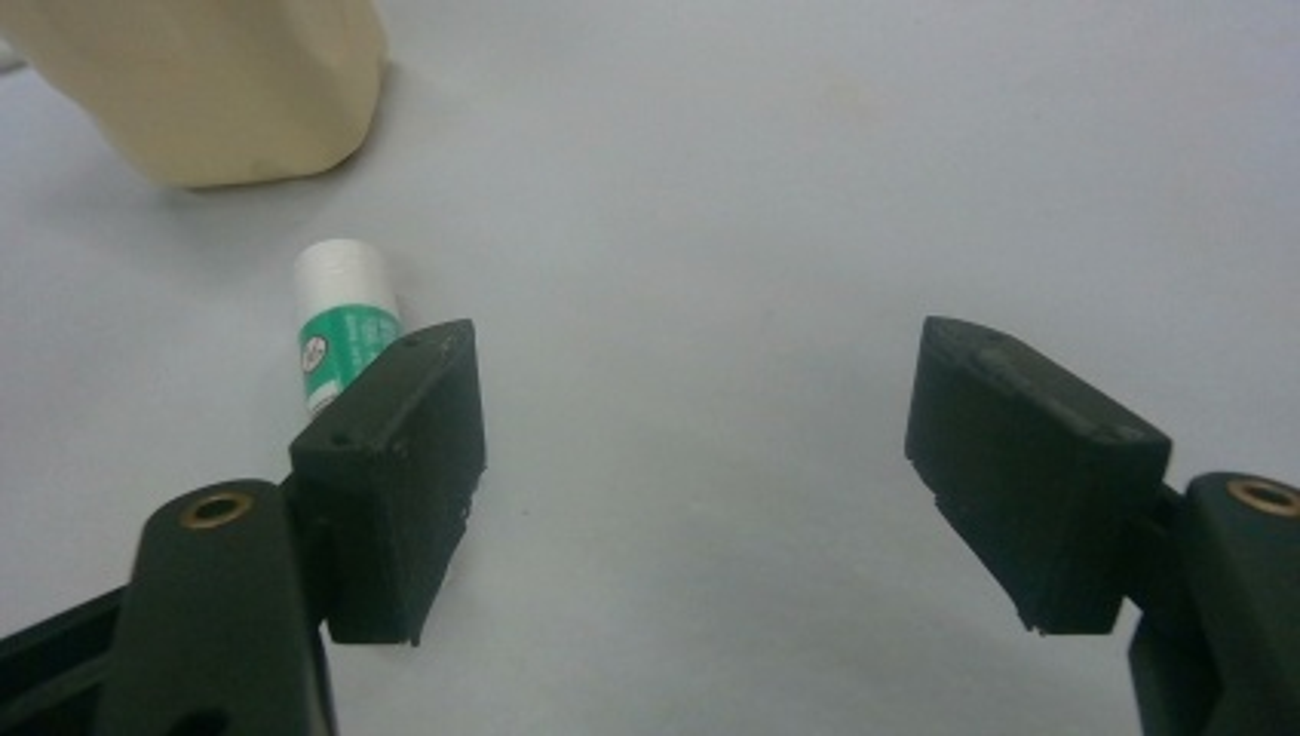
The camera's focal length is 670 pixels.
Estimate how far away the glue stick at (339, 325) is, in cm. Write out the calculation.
Actual size ≈ 2.2 cm
Edges: (301, 330), (395, 320)
Apparent size = √((395 − 301)² + (330 − 320)²) = 95 px
Distance from the camera = focal length × actual size / apparent size = 670 × 2.2 / 95 = 15.5 cm
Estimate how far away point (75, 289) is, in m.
0.212
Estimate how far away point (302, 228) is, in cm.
21.7
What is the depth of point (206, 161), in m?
0.213
